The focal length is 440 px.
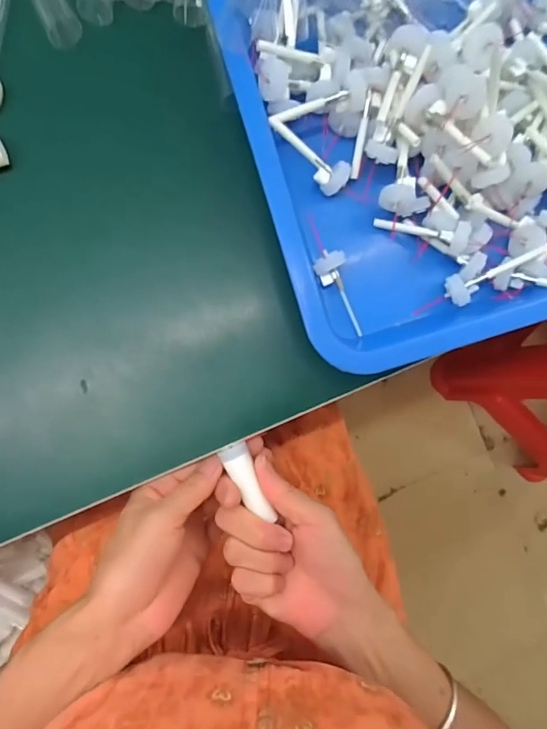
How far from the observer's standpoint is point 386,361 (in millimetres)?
276

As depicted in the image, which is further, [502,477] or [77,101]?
[502,477]

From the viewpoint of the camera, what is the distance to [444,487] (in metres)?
1.141

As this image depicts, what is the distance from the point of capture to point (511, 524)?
3.631 ft

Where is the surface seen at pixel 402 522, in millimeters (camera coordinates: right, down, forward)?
(341, 428, 1182)

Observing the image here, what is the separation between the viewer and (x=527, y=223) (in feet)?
0.979

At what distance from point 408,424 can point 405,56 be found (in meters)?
0.994

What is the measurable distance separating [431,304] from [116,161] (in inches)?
10.49

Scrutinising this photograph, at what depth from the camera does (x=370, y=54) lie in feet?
0.971

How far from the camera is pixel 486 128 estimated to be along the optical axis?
0.268 meters

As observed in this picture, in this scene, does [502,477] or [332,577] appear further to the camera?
[502,477]

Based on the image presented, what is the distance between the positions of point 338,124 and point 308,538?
263 millimetres

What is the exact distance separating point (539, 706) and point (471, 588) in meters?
0.315

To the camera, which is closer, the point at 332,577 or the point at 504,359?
the point at 332,577

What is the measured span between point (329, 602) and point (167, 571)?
0.347 feet

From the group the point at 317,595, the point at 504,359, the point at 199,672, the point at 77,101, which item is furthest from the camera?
the point at 504,359

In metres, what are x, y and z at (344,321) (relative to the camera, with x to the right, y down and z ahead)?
(0.045, -0.027, 0.297)

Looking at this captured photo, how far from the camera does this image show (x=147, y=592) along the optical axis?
0.800 ft

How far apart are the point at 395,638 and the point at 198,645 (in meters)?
0.146

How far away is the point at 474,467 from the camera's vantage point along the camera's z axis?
1.105 metres

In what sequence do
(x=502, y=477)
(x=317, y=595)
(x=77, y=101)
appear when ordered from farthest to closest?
1. (x=502, y=477)
2. (x=77, y=101)
3. (x=317, y=595)

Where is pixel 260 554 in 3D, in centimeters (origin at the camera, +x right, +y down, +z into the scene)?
(-0.9, 12.0, 27.1)

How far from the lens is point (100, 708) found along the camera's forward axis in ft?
0.717
